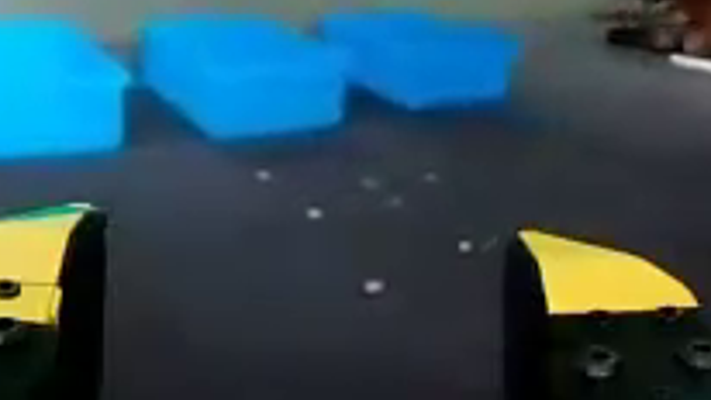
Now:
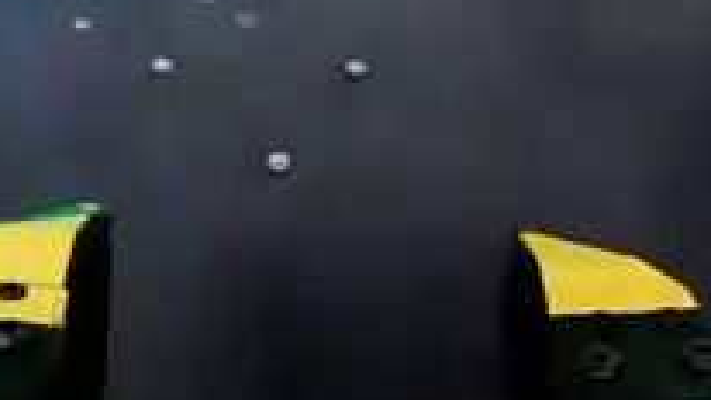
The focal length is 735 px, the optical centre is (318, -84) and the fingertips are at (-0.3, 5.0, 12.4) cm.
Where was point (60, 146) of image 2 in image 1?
[212, 248]
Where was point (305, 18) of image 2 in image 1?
[444, 208]
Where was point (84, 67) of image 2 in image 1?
[254, 202]
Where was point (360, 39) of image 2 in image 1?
[483, 227]
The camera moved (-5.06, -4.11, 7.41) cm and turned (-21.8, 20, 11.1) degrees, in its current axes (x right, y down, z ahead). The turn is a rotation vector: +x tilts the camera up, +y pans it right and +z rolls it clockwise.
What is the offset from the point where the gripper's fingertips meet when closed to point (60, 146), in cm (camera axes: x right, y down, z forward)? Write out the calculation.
In image 1: (212, 248)
Lens distortion: too large to triangulate
Estimated depth ≈ 26.7 cm
Right of the camera ≈ -10.2 cm
Down from the camera ≈ 9.1 cm
From the fingertips = (right, down, depth) − fingertips = (-10.2, 9.1, 26.7) − (-0.3, 5.0, 12.4) = (-9.9, 4.1, 14.3) cm
Between the fingers? no
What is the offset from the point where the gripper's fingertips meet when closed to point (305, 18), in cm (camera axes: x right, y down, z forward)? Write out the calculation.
In image 1: (444, 208)
Lens distortion: too large to triangulate
Estimated depth ≈ 35.0 cm
Right of the camera = (x − centre x) × depth / focal length = (305 − 318) × 35.0 / 735 = -0.6 cm
Down from the camera = (y − centre y) × depth / focal length = (18 − (-84)) × 35.0 / 735 = 4.9 cm
From the fingertips = (right, down, depth) − fingertips = (-0.6, 4.9, 35.0) − (-0.3, 5.0, 12.4) = (-0.3, -0.1, 22.6) cm
Between the fingers? no
